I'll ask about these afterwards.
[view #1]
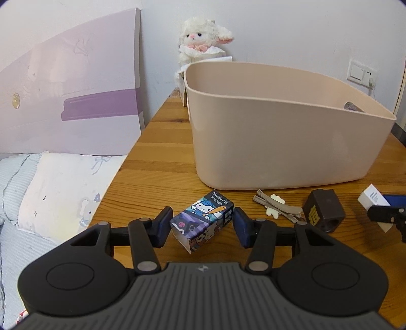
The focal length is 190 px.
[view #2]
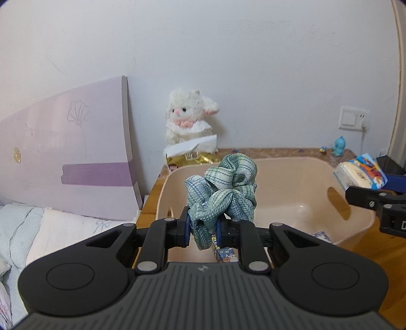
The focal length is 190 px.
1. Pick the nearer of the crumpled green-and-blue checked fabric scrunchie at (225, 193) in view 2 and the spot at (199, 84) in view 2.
the crumpled green-and-blue checked fabric scrunchie at (225, 193) in view 2
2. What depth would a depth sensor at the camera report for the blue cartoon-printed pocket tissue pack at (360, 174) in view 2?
14.4 cm
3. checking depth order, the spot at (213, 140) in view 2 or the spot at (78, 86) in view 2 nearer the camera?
the spot at (213, 140) in view 2
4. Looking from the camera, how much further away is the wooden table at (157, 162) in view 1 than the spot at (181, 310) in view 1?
22.8 cm
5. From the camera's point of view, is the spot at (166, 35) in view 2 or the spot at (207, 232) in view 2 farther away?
the spot at (166, 35) in view 2
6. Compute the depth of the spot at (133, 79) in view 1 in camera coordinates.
54.2 cm
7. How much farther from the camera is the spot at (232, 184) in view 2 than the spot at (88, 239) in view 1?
7.0 cm
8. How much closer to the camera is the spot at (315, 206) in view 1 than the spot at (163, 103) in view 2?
44.2 cm
